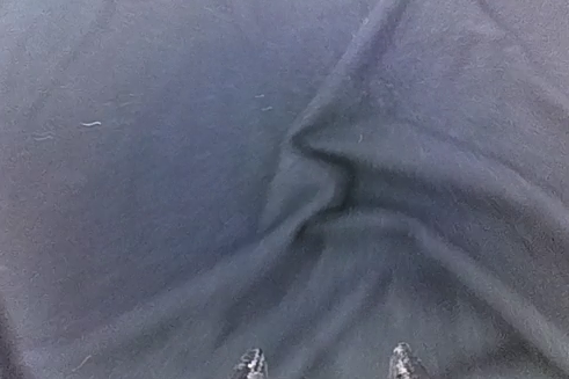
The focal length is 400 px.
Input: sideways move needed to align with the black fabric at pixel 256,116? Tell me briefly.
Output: Just about 3.5 cm left.
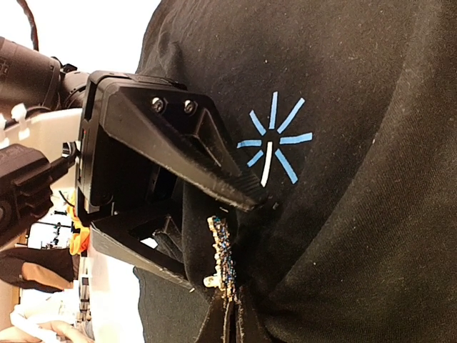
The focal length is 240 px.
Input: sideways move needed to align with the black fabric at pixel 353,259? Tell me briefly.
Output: Just about 4.0 cm right.
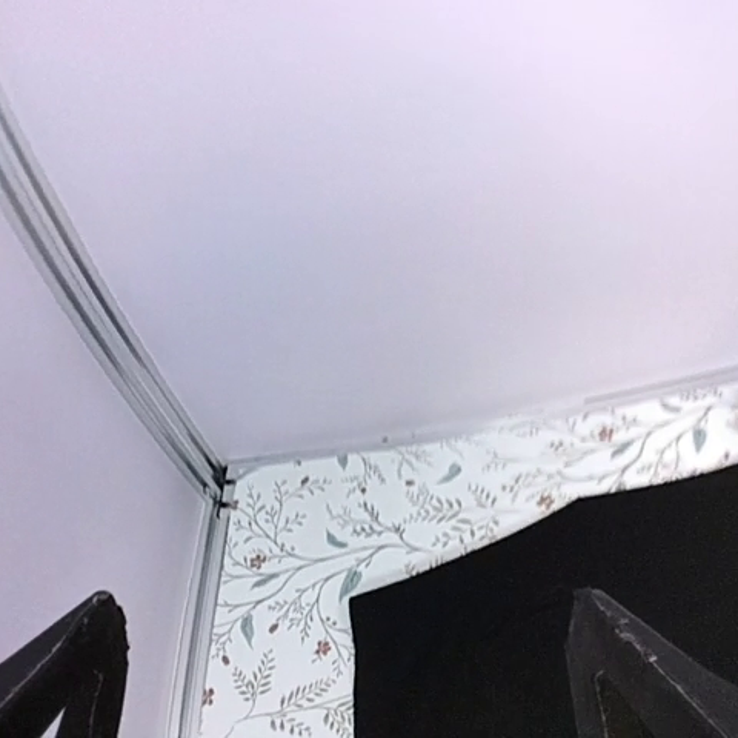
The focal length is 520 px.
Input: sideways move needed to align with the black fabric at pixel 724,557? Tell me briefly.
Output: Just about 30.0 cm right.
